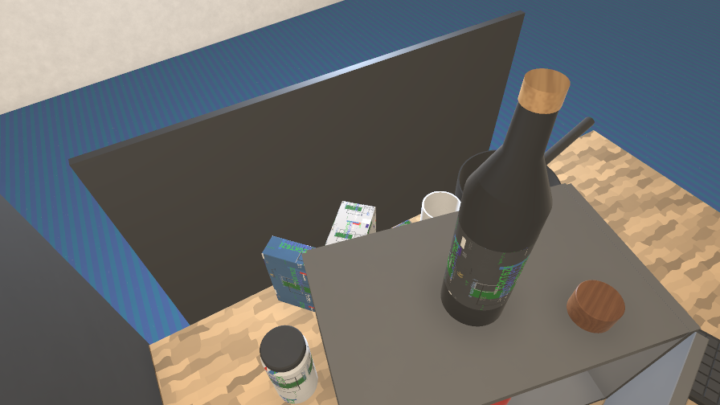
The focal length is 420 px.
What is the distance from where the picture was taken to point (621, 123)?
7.845 feet

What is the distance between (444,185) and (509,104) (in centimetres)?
128.0

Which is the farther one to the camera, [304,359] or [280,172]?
[280,172]

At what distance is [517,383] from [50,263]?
55.7cm

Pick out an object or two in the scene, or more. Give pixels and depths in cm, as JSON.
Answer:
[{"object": "jar", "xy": [288, 363], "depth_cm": 56.7}, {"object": "box", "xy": [288, 272], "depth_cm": 69.4}, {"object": "cylinder", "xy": [595, 306], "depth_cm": 46.5}, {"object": "bottle", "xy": [504, 207], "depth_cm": 34.2}]

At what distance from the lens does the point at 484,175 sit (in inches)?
13.79

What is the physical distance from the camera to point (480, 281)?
16.39 inches

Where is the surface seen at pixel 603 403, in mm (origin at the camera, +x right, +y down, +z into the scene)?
(383, 316, 657)

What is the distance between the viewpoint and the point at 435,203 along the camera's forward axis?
0.869 meters

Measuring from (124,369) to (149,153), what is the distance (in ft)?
1.461

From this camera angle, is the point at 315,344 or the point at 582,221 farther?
the point at 315,344

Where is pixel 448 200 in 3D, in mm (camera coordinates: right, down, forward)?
(181, -4, 853)

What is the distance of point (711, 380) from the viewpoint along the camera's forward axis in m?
0.662

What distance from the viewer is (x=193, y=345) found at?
0.744 metres

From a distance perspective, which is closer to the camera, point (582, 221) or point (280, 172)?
point (582, 221)

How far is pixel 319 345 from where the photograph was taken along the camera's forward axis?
73.6cm

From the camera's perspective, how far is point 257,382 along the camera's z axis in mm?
698

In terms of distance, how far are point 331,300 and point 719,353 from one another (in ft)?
2.179
